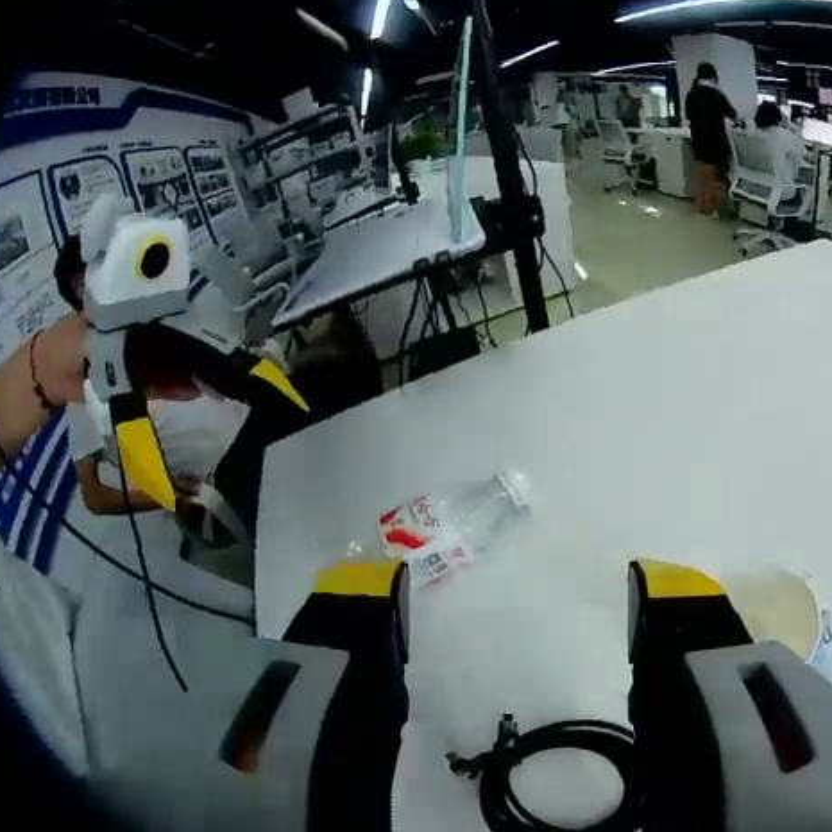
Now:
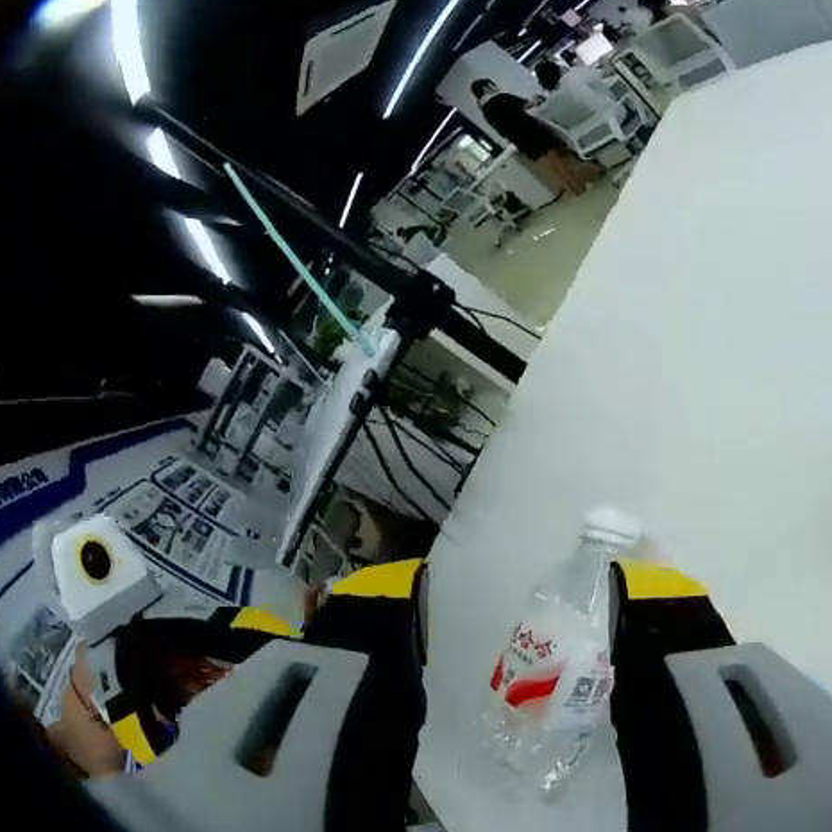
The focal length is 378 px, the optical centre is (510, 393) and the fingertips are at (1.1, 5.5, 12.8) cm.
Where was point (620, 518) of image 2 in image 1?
[524, 484]
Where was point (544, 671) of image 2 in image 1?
[420, 534]
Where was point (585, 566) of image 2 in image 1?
[482, 492]
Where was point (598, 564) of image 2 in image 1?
[490, 498]
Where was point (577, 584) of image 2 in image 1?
[472, 499]
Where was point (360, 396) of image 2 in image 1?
[424, 262]
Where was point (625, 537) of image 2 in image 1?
[518, 498]
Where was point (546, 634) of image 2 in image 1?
[436, 514]
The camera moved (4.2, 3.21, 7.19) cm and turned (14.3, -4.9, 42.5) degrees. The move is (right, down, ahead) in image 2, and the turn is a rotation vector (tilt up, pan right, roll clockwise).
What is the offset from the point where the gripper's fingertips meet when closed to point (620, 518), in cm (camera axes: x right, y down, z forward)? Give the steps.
Same point in image 1: (524, 484)
Lens distortion: too large to triangulate
Depth ≈ 18.0 cm
Right of the camera ≈ 5.6 cm
Down from the camera ≈ 6.4 cm
Offset = (right, down, depth) - fingertips = (5.6, 6.4, 18.0) - (1.1, 5.5, 12.8) = (4.5, 0.9, 5.2) cm
Between the fingers? no
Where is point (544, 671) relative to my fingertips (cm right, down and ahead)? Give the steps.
Same point in image 1: (420, 534)
Lens distortion: significant, but it mostly cancels in the depth
Corrected for the turn = (420, 534) rotated by (-14.3, 4.9, -42.5) degrees = (612, 663)
Parallax in x = 612 - 544 = 68 px
Pixels from centre = 612 - 510 = 102 px
Depth = (focal length × move right - pixels from centre × move ahead) / parallax = (378 × 4.2 - 102 × 7.19) / 68 = (1587.6 - 733.38) / 68 = 854.22 / 68 = 12.6 cm
Right of the camera ≈ 1.4 cm
Down from the camera ≈ 11.7 cm
Offset = (right, down, depth) - fingertips = (1.4, 11.7, 12.6) - (1.1, 5.5, 12.8) = (0.3, 6.2, -0.2) cm
Between the fingers? no
